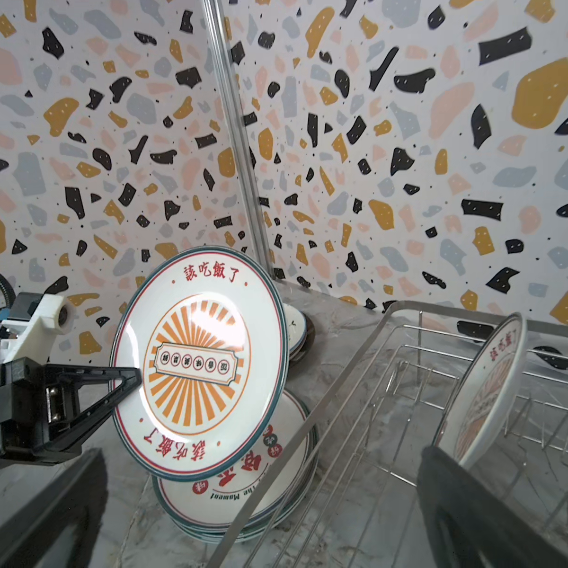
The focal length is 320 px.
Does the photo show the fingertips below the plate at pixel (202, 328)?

yes

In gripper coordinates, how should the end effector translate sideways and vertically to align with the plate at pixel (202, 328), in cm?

5.1 left; 7.5 down

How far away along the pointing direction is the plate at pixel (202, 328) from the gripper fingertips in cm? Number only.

17.4

